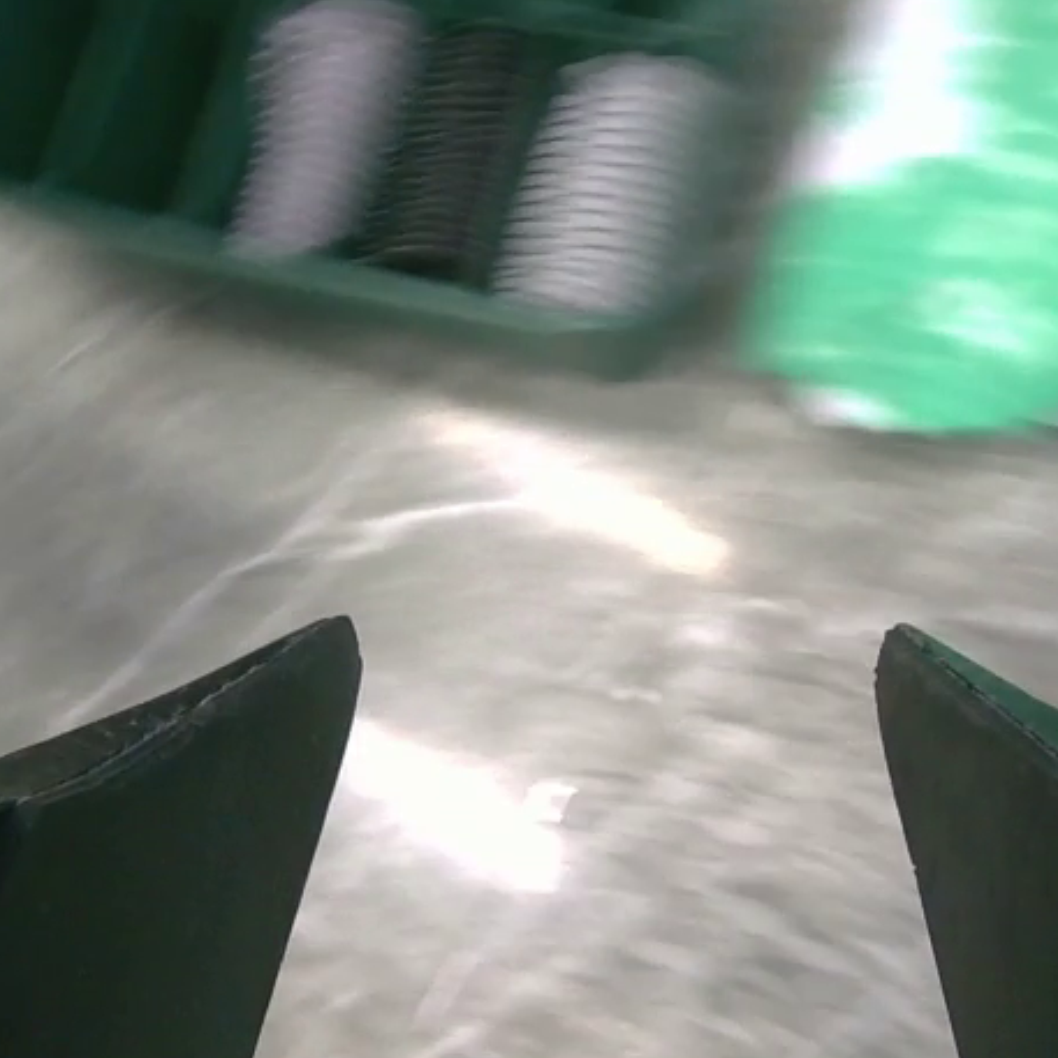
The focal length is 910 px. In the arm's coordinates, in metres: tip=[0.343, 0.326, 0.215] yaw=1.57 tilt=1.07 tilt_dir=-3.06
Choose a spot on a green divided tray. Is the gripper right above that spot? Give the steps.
Green divided tray: pixel (93, 103)
Spot straight below the gripper: (714, 679)
Gap right in the image ≈ -0.243 m
Gap up in the image ≈ 0.228 m
Image right, in the arm's axes = (cos(yaw), sin(yaw)) = (cos(1.57), sin(1.57)) = (0.001, 1.000)
Image up, in the arm's axes = (-sin(yaw), cos(yaw)) = (-1.000, 0.001)
Move = gap right × image right + gap up × image up = -0.243 × (0.001, 1.000) + 0.228 × (-1.000, 0.001) = (-0.228, -0.243) m
New position = tip + move = (0.343, 0.326) + (-0.228, -0.243) = (0.115, 0.083) m
Distance to move = √((-0.228)² + (-0.243)²) = 0.333 m
Lined up (within 0.02 m)? 0.333 ≥ 0.02, so no
